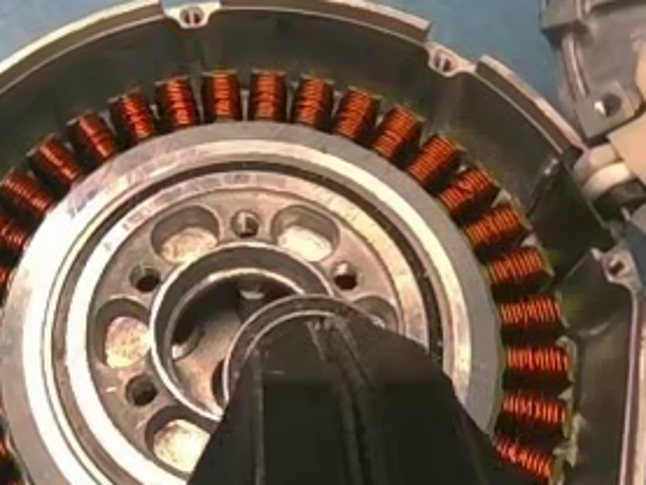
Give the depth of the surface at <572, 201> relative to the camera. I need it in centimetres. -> Estimated at 12.1 cm.
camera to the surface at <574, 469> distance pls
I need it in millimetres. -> Roughly 110 mm from the viewpoint.
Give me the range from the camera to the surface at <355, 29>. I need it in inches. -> Looks like 5.0 in.
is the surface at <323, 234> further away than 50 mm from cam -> yes
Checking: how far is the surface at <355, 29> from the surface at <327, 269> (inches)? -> I'd say 1.3 in.
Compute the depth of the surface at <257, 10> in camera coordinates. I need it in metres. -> Roughly 0.125 m from the viewpoint.
